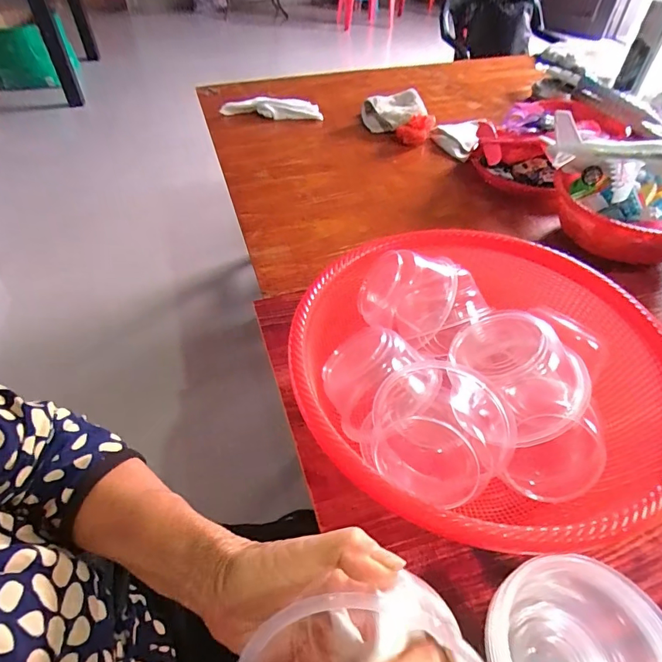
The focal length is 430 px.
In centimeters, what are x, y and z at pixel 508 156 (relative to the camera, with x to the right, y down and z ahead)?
(34.1, -33.5, 82.5)

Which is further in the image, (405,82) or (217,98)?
(405,82)

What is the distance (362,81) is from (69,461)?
53.66 inches

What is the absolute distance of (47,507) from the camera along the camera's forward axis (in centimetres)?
28.9

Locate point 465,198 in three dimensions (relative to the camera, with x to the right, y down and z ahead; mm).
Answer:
(249, -246, 798)

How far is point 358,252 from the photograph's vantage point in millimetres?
487

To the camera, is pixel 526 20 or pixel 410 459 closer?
pixel 410 459

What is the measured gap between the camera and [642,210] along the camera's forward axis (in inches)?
24.41

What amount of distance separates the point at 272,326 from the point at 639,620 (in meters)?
0.455

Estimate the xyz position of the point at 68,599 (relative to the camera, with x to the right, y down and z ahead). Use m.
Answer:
(-0.165, 0.168, 0.270)

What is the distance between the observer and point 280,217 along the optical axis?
75.6 centimetres

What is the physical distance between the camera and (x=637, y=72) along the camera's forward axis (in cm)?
103.9

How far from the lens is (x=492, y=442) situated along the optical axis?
0.353 meters

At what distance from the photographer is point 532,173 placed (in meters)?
0.826

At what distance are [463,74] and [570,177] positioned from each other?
831mm

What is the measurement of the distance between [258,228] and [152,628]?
57.1 centimetres

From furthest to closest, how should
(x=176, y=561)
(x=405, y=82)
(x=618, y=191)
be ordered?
1. (x=405, y=82)
2. (x=618, y=191)
3. (x=176, y=561)

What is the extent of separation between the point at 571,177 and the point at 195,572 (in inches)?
29.70

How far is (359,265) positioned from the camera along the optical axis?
1.614ft

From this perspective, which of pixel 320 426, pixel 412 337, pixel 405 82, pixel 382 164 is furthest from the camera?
pixel 405 82

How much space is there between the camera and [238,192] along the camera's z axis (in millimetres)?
820

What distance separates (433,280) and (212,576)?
0.363 m
